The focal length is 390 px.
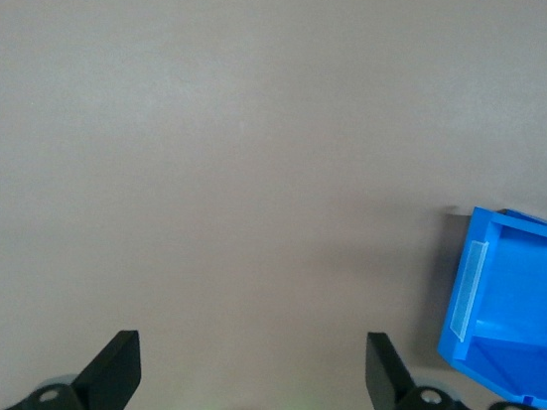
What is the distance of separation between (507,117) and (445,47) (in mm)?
142

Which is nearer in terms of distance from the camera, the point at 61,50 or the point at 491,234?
the point at 491,234

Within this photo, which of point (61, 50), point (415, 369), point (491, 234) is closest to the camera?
point (491, 234)

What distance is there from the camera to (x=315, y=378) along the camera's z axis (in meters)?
0.66

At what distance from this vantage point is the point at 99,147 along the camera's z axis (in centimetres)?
61.3

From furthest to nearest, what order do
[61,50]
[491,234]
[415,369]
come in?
[415,369] > [61,50] > [491,234]

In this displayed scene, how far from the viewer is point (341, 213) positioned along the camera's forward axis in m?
0.61

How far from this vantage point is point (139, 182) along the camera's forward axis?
0.62 metres

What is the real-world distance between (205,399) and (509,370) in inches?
19.66

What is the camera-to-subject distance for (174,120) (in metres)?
0.60

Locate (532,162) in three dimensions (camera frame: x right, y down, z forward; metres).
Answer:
(0.396, -0.065, 0.580)

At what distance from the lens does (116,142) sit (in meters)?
0.61

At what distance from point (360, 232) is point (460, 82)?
0.27 meters

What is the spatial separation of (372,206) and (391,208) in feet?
0.10

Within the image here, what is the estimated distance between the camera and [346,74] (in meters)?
0.57

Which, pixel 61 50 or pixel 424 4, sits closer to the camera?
pixel 424 4

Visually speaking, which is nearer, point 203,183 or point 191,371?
point 203,183

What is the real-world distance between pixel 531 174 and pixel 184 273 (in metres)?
0.57

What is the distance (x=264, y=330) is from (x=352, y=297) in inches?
6.27

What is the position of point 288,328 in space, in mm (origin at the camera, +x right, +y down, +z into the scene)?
(25, 208, 647)

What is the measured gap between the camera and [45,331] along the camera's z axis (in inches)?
26.49

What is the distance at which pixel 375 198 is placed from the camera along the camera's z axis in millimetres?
603

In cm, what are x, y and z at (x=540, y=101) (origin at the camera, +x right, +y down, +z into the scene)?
(39.8, -15.4, 56.6)
